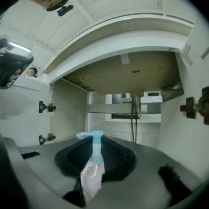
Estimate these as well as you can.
In camera coordinates, the spot at pixel (x=131, y=60) has a depth of 16 centimetres.
The 3D distance between the drain pipe near (x=137, y=104) and the spot at pixel (x=137, y=109) comes to 3 centimetres.
The estimated distance from the spot at pixel (x=81, y=61) to the spot at pixel (x=131, y=60) is 15 centimetres.
In terms of distance to the camera, between the spot at pixel (x=81, y=61) and the drain pipe near (x=137, y=104) the larger belongs to the drain pipe near (x=137, y=104).
Seen from the camera, the spot at pixel (x=57, y=110) lies at a depth of 33 centimetres.
The spot at pixel (x=78, y=107) lies at roughly 53 centimetres from the camera.
